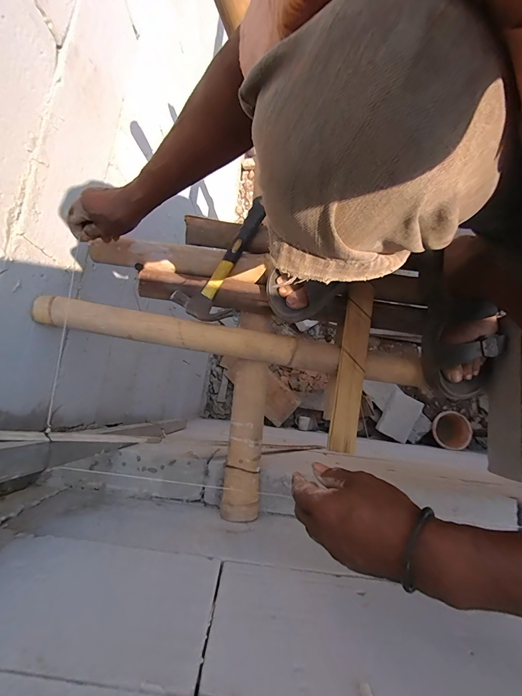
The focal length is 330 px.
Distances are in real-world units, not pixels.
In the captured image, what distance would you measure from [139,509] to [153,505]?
1.28 inches

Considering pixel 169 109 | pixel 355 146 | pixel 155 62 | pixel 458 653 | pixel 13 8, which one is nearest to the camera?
pixel 355 146

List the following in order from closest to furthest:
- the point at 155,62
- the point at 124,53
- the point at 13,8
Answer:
the point at 13,8, the point at 124,53, the point at 155,62

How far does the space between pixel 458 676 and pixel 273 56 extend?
0.457m

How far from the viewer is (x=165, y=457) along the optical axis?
0.644m

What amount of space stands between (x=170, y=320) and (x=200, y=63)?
128.8cm

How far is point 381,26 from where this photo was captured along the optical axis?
13.0 centimetres

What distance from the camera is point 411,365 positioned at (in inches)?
23.23

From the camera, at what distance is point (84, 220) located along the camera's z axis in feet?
1.660

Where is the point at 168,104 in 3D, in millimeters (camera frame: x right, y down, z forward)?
(-306, -805, 1068)

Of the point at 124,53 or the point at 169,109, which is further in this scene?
the point at 169,109

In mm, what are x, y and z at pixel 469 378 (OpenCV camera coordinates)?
(356, 51, 560)

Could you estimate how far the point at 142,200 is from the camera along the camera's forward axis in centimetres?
46.6

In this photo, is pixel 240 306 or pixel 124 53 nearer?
pixel 240 306

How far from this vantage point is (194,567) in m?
0.383

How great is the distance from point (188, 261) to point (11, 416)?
0.399 m

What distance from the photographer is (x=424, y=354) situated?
0.591 metres

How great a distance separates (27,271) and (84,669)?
1.749 ft

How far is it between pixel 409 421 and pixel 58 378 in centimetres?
253.7

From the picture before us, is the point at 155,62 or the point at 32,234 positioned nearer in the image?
the point at 32,234

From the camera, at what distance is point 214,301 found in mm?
591

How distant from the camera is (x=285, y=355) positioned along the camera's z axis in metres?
0.573

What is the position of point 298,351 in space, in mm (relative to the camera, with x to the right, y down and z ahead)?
(66, 6, 575)
